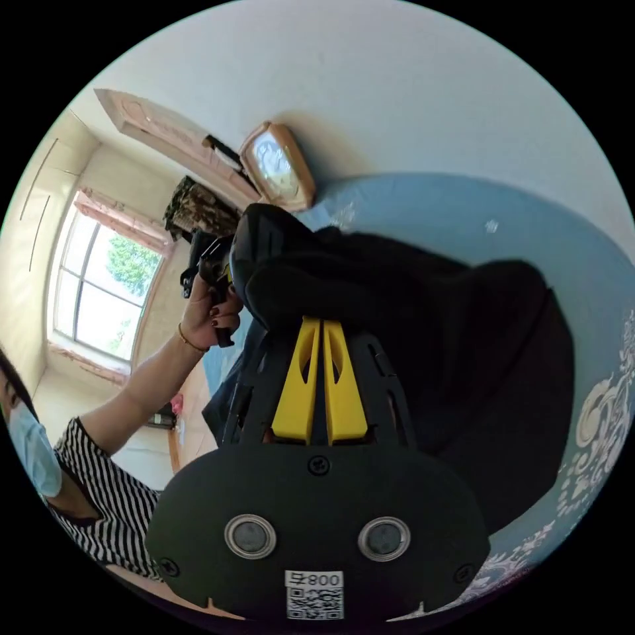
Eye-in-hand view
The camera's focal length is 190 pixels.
Question: Give me the depth of the surface at (x=167, y=259). Use centimeters. No need to be exact. Leave out the unit.
Answer: 199

Question: What distance is the surface at (x=272, y=178) from the camera at (centimeters)? No need to be exact. Leave out the unit.
Answer: 61

Question: Camera distance of the surface at (x=172, y=225) (centimeters)? No need to be exact. Leave out the unit.
Answer: 140

Question: Distance of the surface at (x=399, y=176) relative to the surface at (x=172, y=225) (centimeters)? No need to be exact. Leave out the unit.
Answer: 212

Question: Which is closer to where the photo was taken from, the surface at (x=399, y=176) or the surface at (x=173, y=282)?
Answer: surface at (x=399, y=176)

